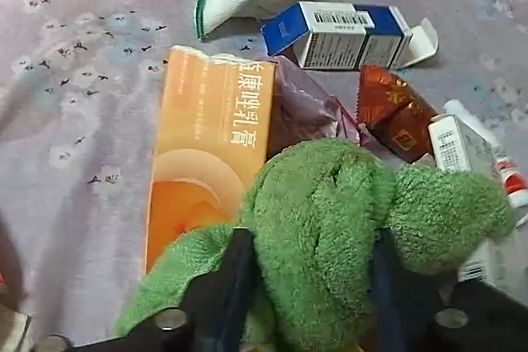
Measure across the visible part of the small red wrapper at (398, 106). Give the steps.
Actual size: about 3.5 cm
Opposite edges: (373, 134), (414, 91)
Size in the image = sqrt((414 - 373)^2 + (134 - 91)^2) = 59 px
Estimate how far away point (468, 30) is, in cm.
35.9
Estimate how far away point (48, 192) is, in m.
0.182
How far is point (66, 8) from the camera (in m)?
0.276
